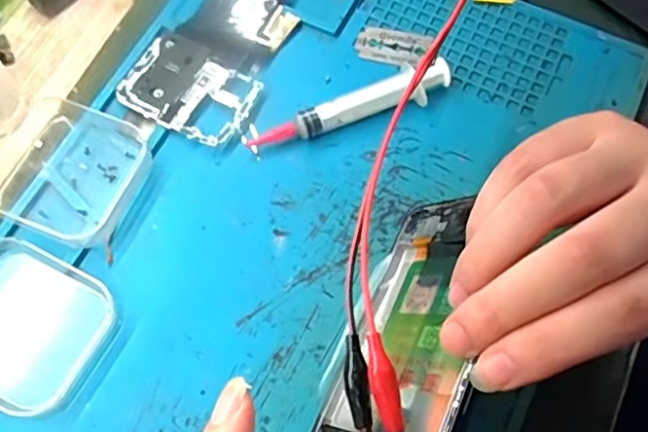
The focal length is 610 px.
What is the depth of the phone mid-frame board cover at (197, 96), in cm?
30.5
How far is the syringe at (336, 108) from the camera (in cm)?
30.0
